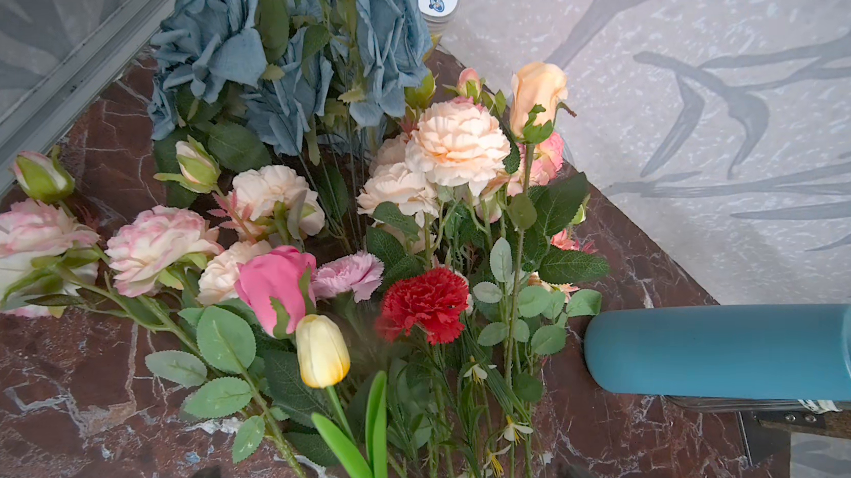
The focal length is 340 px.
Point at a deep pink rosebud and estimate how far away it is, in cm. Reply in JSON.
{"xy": [270, 274], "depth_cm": 23.0}
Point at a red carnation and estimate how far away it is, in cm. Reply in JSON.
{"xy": [424, 299], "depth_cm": 24.8}
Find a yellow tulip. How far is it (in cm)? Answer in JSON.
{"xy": [322, 348], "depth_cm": 21.0}
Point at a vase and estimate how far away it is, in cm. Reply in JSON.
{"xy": [707, 350], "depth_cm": 33.3}
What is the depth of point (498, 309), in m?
0.34
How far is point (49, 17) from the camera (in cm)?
28.4
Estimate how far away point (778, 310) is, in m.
0.30
